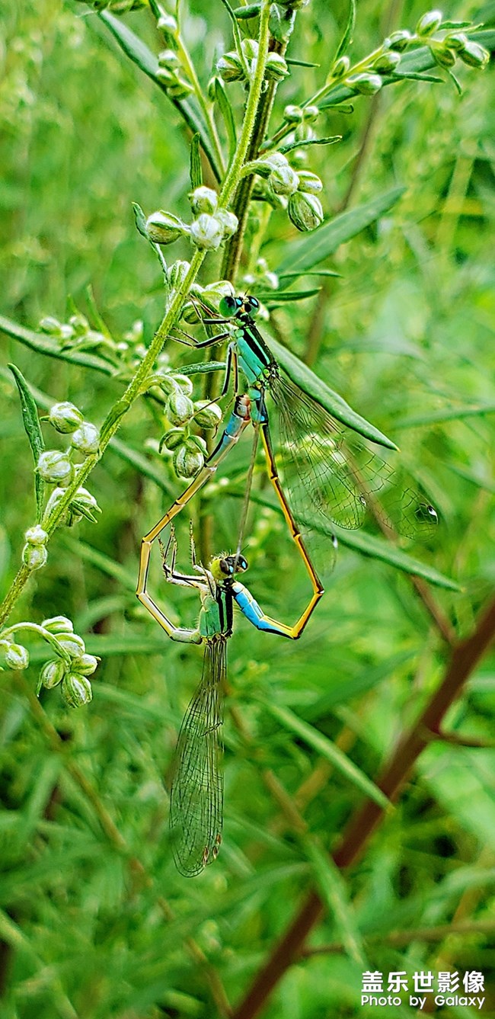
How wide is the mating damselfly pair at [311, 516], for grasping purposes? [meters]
0.02m
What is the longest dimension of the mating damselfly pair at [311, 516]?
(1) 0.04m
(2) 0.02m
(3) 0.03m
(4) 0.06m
(1) 0.04m
